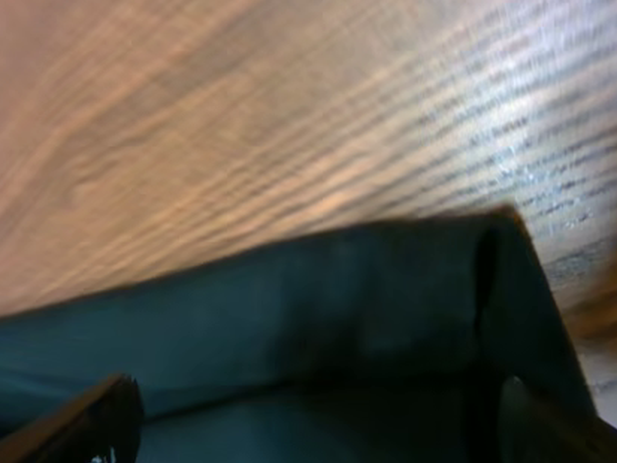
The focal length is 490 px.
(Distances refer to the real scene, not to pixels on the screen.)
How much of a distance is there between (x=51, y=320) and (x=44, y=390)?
1.44 inches

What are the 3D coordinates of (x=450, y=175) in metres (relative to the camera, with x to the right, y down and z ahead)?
(0.033, -0.013, 0.113)

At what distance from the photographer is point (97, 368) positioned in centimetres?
19.7

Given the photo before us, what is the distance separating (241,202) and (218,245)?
1.7 centimetres

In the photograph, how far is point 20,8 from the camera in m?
0.18

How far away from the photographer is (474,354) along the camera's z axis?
4.57 inches

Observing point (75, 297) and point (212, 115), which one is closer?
point (212, 115)

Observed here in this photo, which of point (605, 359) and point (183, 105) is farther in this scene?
point (183, 105)

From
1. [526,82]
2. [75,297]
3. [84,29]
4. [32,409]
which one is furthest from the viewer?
[32,409]

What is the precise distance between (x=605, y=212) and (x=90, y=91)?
165 mm

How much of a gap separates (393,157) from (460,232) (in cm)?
2.4

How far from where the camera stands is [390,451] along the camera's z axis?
131 mm

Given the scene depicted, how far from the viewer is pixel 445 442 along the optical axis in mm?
123

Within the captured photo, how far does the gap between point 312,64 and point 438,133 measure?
0.04 m

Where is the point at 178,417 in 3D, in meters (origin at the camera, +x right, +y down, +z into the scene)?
(-0.046, 0.067, 0.175)

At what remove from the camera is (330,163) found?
5.05 inches

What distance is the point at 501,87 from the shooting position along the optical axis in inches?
4.07

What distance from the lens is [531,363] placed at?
0.11m

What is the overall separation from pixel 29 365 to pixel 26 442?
0.602ft

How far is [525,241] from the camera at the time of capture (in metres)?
0.11

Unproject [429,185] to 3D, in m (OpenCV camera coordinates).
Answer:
(0.029, -0.011, 0.116)

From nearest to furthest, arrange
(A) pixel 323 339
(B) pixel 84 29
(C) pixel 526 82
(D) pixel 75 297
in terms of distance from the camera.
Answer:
(C) pixel 526 82 < (A) pixel 323 339 < (B) pixel 84 29 < (D) pixel 75 297
